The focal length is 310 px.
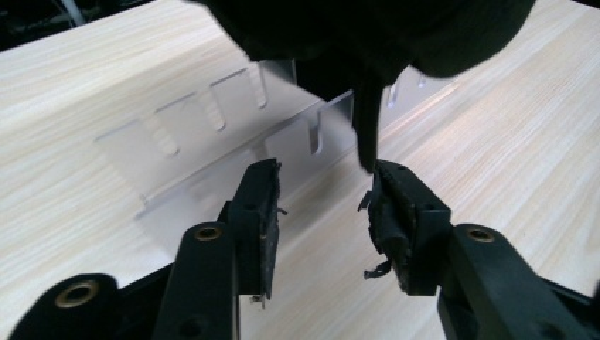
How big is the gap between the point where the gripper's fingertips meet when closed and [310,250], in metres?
0.102

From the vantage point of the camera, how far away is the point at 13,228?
0.719 feet

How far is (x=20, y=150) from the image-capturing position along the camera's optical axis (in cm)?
26.4

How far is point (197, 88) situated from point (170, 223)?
7.25 inches

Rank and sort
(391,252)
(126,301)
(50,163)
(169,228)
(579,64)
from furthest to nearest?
(579,64)
(50,163)
(169,228)
(391,252)
(126,301)

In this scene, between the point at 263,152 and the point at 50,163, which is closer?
the point at 263,152

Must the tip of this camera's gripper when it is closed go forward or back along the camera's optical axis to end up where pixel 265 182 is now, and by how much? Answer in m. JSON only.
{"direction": "back", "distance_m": 0.021}

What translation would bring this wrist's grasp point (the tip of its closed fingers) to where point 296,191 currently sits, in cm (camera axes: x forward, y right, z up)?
(11.8, -1.2, -0.9)

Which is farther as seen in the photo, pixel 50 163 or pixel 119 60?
pixel 119 60

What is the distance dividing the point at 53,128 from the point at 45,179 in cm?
6.2

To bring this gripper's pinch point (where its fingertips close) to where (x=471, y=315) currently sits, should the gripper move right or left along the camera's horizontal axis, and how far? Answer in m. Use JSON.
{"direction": "right", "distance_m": 0.028}

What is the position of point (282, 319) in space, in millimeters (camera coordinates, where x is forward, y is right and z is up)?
(179, -10, -87)

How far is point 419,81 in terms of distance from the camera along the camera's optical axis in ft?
0.835

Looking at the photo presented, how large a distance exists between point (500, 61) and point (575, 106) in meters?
0.082

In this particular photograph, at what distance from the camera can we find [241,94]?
221 mm

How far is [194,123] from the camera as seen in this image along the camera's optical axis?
0.688 feet

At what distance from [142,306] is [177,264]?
0.013 m

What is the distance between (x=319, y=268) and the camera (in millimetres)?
197

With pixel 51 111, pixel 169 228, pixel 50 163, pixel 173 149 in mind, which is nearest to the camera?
pixel 169 228

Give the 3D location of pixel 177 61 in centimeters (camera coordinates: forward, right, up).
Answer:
(33.6, -13.5, 11.9)

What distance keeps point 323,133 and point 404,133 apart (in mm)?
93

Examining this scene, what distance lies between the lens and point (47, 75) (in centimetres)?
32.7

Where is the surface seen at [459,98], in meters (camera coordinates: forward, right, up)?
(0.290, 0.151, 0.068)

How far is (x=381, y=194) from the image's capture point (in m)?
0.097

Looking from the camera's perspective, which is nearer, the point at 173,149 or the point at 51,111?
the point at 173,149

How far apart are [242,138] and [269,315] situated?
132 millimetres

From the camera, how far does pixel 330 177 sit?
23.9 centimetres
